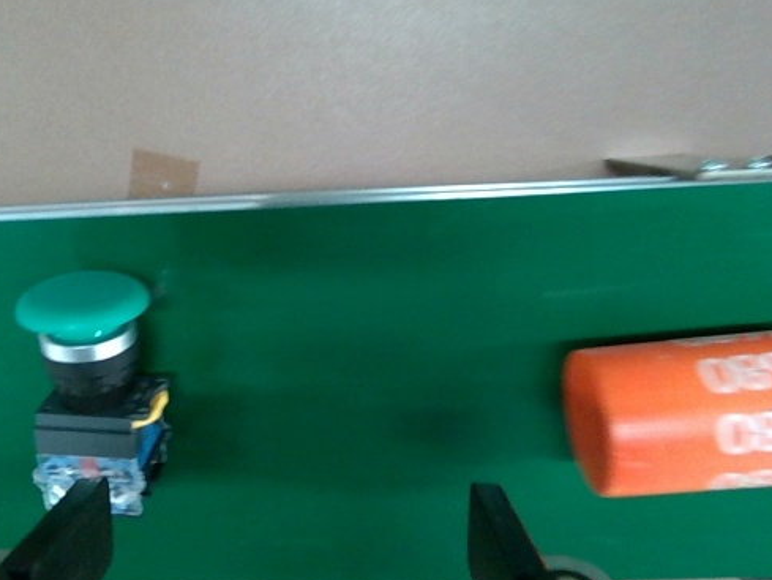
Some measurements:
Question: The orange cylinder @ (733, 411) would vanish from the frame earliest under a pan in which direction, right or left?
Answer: left

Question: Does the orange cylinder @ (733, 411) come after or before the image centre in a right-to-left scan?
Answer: before

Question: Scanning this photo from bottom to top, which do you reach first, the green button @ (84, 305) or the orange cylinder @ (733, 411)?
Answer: the orange cylinder

